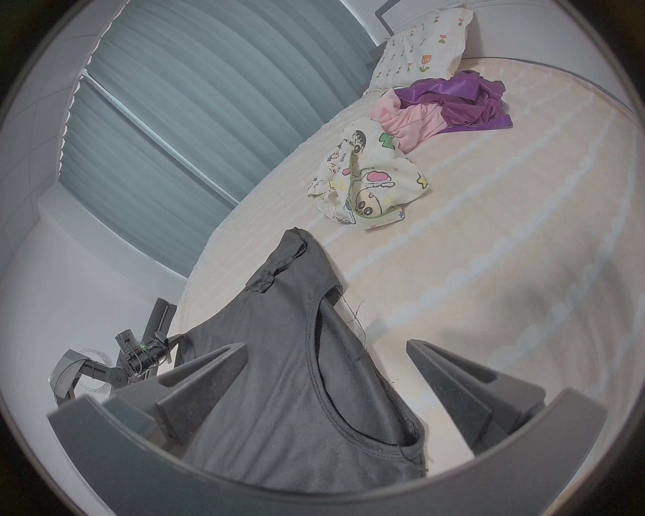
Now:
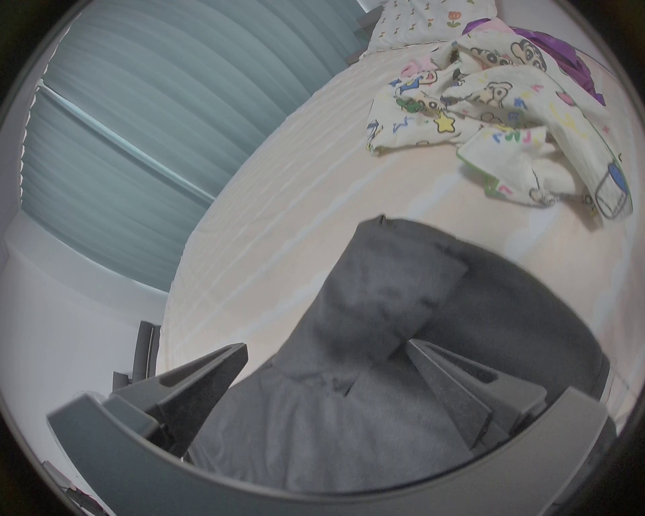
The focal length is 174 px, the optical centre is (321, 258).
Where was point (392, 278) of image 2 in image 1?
[285, 251]
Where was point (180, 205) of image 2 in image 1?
[209, 204]
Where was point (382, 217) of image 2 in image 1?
[295, 228]
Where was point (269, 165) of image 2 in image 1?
[275, 188]
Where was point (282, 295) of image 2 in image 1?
[257, 262]
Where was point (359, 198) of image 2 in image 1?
[296, 219]
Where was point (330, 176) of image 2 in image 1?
[293, 205]
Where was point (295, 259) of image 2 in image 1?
[266, 246]
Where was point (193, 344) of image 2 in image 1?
[207, 297]
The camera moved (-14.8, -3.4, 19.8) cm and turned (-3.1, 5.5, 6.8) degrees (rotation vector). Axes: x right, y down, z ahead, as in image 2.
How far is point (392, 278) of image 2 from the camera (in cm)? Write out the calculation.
In image 1: (285, 251)
Lens distortion: small
With the camera's turn undone = (285, 251) rotated by (3.1, -5.5, -6.8) degrees = (266, 247)
Disparity in x = 266 - 392 = -126 px
Pixels from centre = 266 - 321 = -55 px
Depth = (focal length * move right - pixels from centre * move ahead) / disparity = (174 * (-14.8) - (-55) * 19.8) / (-126) = (-2575.2 - (-1089)) / (-126) = -1486.2 / (-126) = 11.8 cm
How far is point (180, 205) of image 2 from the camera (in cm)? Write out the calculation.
In image 1: (209, 204)
Lens distortion: too large to triangulate
Depth ~ 116.0 cm
